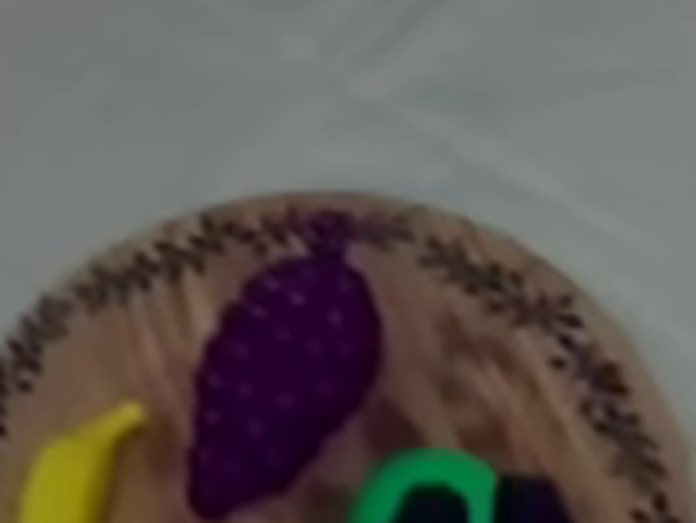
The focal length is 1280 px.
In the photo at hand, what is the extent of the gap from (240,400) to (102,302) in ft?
0.329

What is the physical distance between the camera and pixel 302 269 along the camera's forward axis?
0.500 metres

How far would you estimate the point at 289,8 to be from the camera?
63.6cm

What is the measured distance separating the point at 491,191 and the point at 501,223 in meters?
0.018

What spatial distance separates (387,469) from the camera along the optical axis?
1.491ft

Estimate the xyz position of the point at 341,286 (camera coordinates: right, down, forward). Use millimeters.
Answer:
(-2, 9, 495)

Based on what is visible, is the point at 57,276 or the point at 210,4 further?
the point at 210,4

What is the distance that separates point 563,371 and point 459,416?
0.152ft

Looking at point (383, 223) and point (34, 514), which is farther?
point (383, 223)

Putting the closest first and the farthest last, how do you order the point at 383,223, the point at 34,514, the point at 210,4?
1. the point at 34,514
2. the point at 383,223
3. the point at 210,4

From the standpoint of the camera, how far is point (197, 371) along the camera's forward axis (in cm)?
48.9

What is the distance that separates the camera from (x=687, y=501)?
47.3 centimetres

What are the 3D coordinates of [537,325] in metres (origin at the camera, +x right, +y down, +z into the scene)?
(0.078, 0.026, 0.523)

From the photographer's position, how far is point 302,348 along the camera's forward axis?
0.481m

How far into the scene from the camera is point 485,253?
54.2 centimetres

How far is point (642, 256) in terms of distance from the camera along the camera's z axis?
21.45 inches

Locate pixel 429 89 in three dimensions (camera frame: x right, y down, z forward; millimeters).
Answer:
(39, -82, 601)

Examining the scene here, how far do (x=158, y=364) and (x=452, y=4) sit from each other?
23.7 centimetres

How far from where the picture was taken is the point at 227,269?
55.1 cm

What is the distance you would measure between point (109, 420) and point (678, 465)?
0.227 m

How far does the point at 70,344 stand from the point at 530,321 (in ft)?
0.642

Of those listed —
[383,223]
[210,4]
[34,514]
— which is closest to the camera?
[34,514]

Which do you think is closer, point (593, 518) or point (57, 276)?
point (593, 518)
